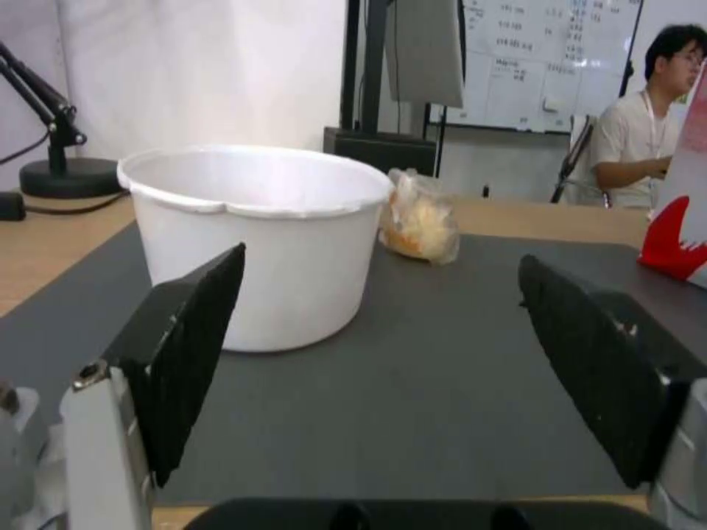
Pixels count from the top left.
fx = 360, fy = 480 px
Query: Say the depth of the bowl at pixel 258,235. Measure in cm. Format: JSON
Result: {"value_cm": 23}
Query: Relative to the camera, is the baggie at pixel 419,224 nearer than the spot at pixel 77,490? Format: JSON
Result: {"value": false}
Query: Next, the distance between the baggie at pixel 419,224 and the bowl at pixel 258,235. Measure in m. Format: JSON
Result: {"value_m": 0.23}
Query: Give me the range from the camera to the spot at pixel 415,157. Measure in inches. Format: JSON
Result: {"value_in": 26}
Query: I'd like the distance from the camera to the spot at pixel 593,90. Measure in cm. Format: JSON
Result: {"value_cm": 284}
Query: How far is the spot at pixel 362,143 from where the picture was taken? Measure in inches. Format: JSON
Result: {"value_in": 25}
